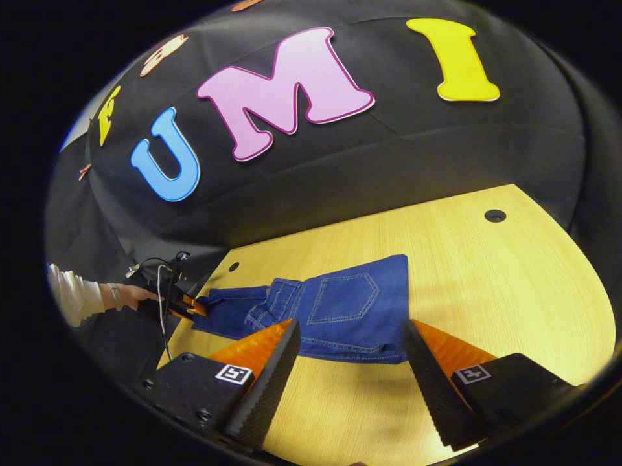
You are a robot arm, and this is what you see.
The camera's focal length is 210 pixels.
How far does the wooden table at (512, 291) lie from the point of view of this shot, in mm? No need to be exact.
Answer: 193 mm
Which one's nearer, pixel (484, 259) or the dark round port at (495, 215)?
Answer: pixel (484, 259)
Estimate the depth separation of pixel (225, 263) relative to pixel (400, 369). (in mm) No need to be exact.
Answer: 604 mm
please estimate depth for pixel (466, 263)
(in mm) No need to be exact.
Answer: 293 mm
From the wooden table at (512, 291), how far is the dark round port at (495, 215), in mm? No need to be exact.
Answer: 228 mm
